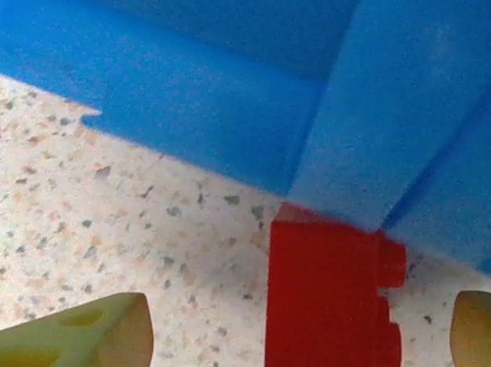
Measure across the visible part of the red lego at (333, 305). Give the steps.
True span ≈ 2.3 cm
Edge pixels: (268, 301), (389, 309)
Apparent span = √((389 − 268)² + (309 − 301)²) = 121 px
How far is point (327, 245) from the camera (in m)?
0.09
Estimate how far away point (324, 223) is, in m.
0.09
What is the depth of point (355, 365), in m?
0.09
